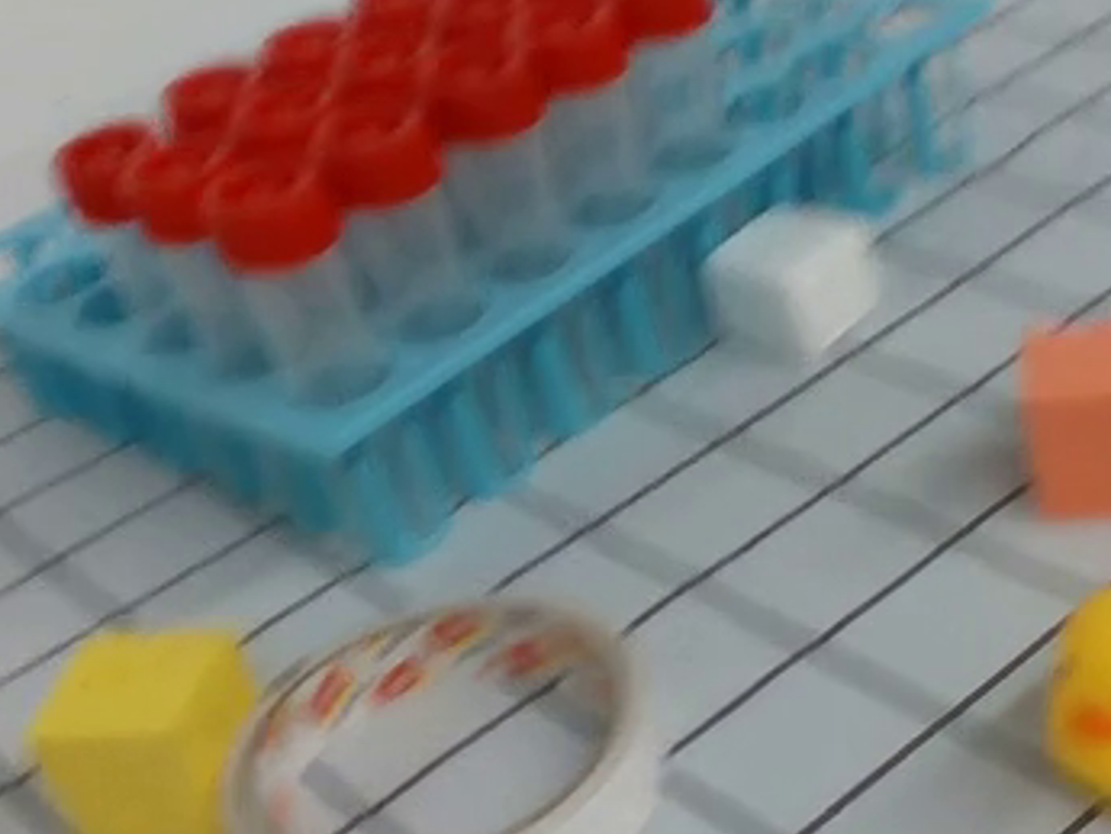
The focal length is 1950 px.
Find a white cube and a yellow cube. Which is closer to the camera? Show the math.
White cube: at (790, 281), depth: about 53.7 cm
Yellow cube: at (140, 719), depth: about 41.0 cm
Compare the depths: 41.0 < 53.7
Closer to the camera: yellow cube
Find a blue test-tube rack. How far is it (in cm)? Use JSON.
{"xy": [842, 104], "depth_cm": 57.6}
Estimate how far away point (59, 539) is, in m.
0.555
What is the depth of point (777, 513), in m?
0.498
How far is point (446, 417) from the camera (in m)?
0.502
